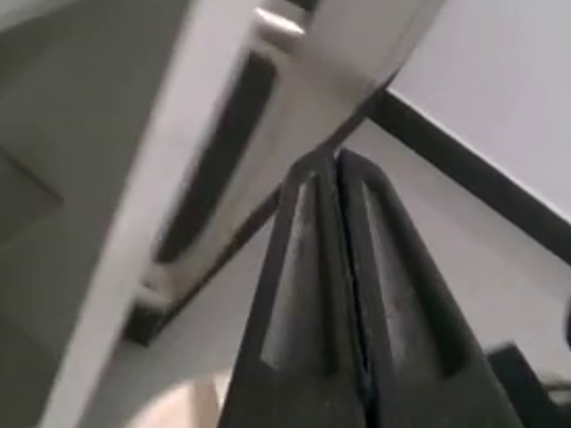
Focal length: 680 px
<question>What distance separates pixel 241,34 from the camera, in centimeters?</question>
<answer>28.9 centimeters.</answer>
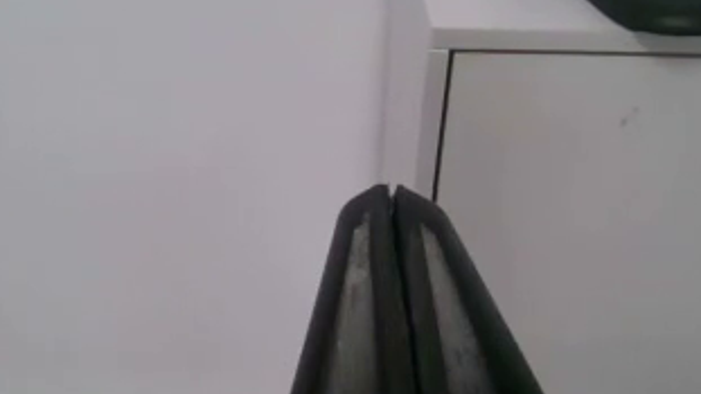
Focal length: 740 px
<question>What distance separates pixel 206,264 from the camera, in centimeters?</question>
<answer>74.5 centimeters.</answer>
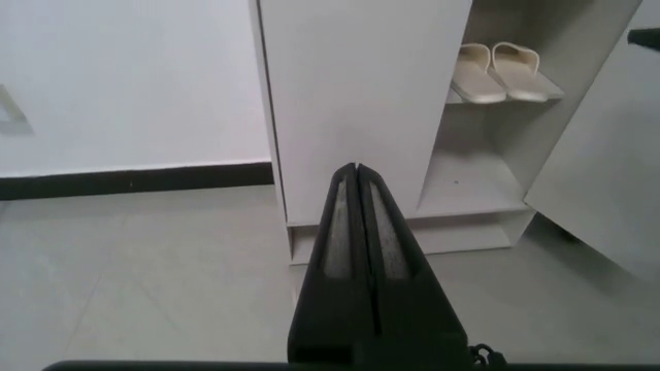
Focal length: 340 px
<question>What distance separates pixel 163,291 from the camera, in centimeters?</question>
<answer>65.4 centimeters.</answer>
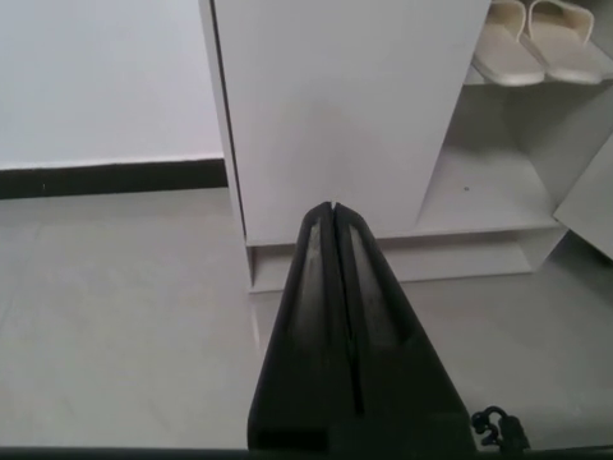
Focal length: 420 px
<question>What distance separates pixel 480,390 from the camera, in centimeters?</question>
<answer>59.6 centimeters.</answer>
